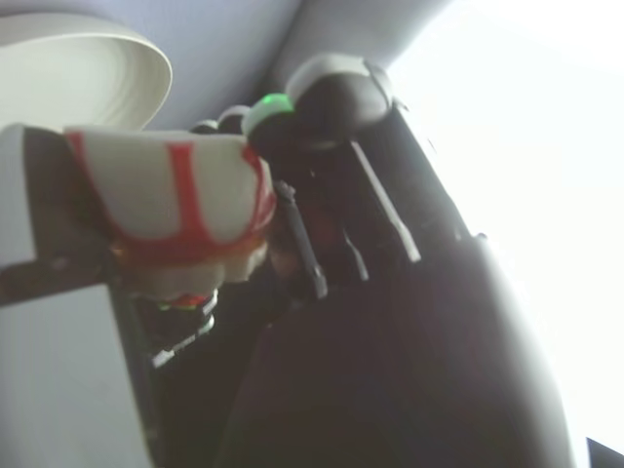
Q1. What's the depth to the spot at pixel (347,20), in millimetres? Digits only.
A1. 343

Q2. Which of the spot at pixel (149,88) and the spot at pixel (359,41) is at the front, depth-wise?
A2. spot at pixel (149,88)

Q3. The spot at pixel (144,96): less than 370 millimeters from camera? Yes or no?
A3. Yes.

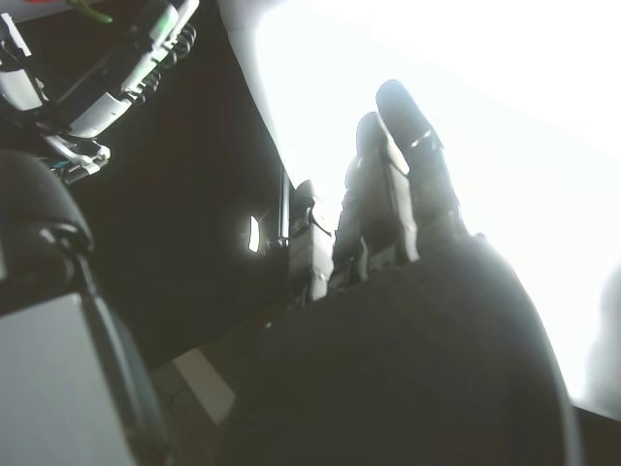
Q4. What's the depth to the spot at pixel (308,132), in millimetres? Digits only.
A4. 572

Q5. Which of the spot at pixel (277,27) and the spot at pixel (222,323) is at the front, depth-wise?
A5. spot at pixel (277,27)

Q6. The spot at pixel (186,361): less than 1000 millimeters from camera? Yes or no?
A6. No.

